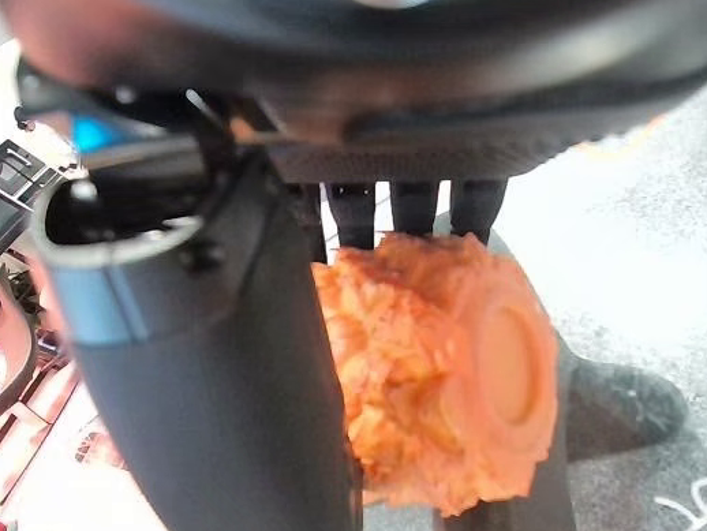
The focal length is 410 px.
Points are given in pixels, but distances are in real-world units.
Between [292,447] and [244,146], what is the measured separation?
0.133 feet

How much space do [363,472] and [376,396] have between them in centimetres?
1.6

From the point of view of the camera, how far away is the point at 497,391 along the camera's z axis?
92mm

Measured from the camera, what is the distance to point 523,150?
2.43 inches

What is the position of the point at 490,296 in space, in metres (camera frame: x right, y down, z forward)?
(0.033, 0.008, 0.099)

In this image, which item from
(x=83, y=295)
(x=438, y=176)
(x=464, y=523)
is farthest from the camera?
(x=464, y=523)

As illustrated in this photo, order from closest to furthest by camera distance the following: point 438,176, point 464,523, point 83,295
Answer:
point 83,295
point 438,176
point 464,523

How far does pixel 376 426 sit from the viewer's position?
8.5cm

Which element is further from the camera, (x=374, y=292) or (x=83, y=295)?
(x=374, y=292)

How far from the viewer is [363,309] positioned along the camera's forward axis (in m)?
0.10

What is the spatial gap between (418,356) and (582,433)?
107 mm

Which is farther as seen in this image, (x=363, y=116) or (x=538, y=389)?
(x=538, y=389)

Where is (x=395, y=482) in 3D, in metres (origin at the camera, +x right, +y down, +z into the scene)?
(0.009, 0.046, 0.084)

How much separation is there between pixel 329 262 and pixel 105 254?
7.7cm

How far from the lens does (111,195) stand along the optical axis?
1.96 inches

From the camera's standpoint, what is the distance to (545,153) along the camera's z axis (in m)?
0.06

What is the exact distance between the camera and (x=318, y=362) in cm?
6.1

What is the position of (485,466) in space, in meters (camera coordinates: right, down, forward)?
(0.028, 0.043, 0.084)

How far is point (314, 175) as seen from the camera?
0.07 meters

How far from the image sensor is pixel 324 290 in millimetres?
104

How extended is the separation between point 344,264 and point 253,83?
6.4 cm

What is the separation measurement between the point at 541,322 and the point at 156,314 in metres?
0.10

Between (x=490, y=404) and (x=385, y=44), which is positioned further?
(x=490, y=404)
